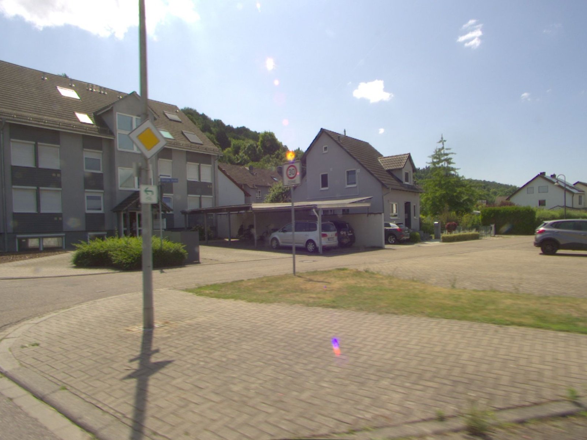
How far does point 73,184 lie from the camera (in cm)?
2402

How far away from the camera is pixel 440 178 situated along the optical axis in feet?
152

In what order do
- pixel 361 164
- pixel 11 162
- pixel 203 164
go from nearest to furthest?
pixel 11 162 → pixel 361 164 → pixel 203 164

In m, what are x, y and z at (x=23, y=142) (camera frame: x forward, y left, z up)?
(22.13, 15.96, 4.40)

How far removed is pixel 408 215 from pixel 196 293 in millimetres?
26922

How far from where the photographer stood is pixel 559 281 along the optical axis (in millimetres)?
9241

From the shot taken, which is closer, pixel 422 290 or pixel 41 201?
pixel 422 290

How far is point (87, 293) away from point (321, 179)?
80.4 ft

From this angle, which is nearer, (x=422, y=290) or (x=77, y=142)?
(x=422, y=290)

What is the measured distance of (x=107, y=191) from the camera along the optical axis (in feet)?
83.9

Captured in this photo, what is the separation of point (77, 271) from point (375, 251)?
13831 millimetres

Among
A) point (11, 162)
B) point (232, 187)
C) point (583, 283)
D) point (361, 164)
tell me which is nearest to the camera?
point (583, 283)

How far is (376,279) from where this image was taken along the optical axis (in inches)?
340

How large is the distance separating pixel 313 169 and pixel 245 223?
24.6ft

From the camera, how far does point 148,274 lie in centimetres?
1180

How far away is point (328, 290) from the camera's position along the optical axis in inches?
292

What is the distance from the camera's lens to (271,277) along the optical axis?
32.4 ft

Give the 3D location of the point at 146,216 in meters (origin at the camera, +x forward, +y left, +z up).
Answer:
(28.42, 11.37, 0.28)

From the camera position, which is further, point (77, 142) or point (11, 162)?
point (77, 142)

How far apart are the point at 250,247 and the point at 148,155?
1741cm

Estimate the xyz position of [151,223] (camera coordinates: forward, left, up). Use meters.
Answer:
(27.17, 10.48, -0.26)

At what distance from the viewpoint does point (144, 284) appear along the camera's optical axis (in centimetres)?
978

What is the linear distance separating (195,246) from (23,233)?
539 inches
